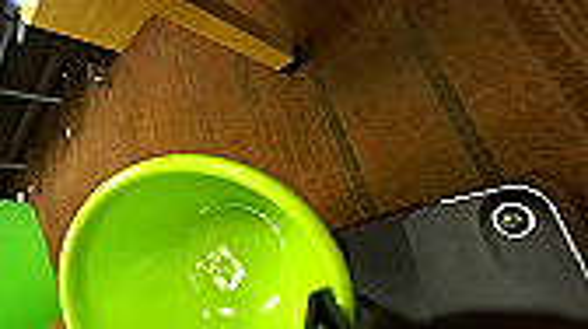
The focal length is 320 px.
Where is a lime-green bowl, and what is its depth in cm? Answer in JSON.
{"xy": [201, 250], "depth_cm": 18.3}
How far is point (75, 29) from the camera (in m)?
0.505
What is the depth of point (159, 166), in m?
0.147
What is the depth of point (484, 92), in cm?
77.9
